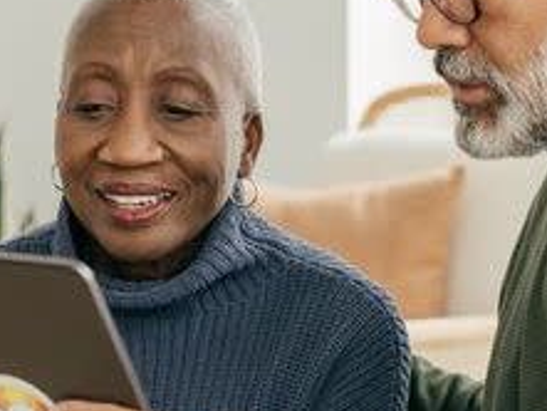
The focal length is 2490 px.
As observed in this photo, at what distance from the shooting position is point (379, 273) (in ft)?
11.6

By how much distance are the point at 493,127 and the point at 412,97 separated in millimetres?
2645

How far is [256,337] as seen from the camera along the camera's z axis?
2.05 m

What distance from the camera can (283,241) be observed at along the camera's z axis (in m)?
2.11

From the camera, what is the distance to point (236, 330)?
2.05m

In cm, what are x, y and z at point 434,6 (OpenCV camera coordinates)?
(11, -13, 169)

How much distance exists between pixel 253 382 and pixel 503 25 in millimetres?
479

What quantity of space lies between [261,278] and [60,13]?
354cm

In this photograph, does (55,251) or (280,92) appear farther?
(280,92)

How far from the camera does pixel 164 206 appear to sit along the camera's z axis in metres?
2.04

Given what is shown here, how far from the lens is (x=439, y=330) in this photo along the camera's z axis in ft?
10.4

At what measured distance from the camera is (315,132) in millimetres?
5031

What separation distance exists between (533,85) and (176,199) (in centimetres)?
44

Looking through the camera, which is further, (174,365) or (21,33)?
(21,33)

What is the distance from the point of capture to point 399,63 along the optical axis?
5.07m

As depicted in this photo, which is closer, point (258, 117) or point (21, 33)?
point (258, 117)

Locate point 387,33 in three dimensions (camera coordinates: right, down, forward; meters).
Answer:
(0.23, -0.35, 5.09)

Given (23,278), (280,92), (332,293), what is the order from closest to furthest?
(23,278) → (332,293) → (280,92)

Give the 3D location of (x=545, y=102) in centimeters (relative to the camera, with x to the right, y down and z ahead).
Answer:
(18, -7, 169)

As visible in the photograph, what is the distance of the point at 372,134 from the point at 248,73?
1.78m

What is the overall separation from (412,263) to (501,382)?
173 cm

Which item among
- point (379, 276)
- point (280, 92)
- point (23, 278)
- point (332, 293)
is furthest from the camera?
point (280, 92)

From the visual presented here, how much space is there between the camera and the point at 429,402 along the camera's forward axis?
207 cm
